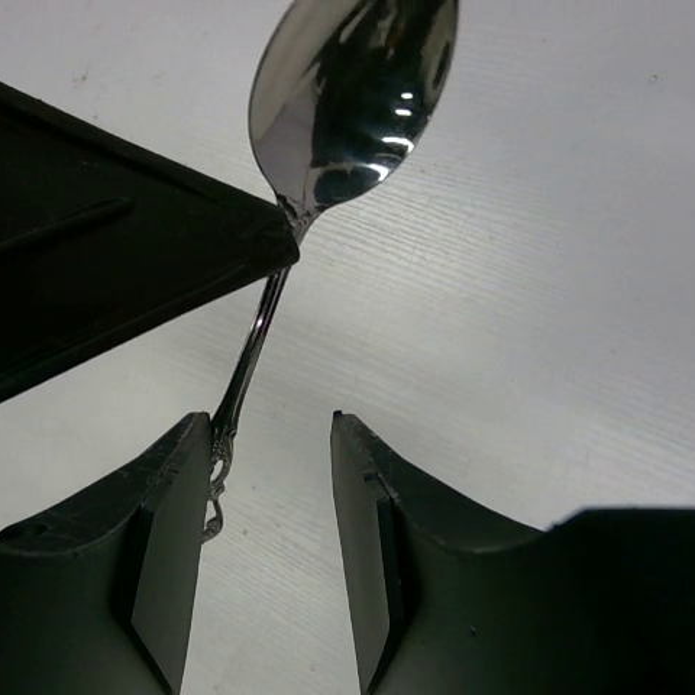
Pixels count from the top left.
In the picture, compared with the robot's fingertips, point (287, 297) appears higher.
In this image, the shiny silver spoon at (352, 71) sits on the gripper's right.
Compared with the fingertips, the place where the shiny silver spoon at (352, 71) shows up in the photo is higher.
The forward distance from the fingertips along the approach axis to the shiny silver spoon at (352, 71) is 0.028 m.
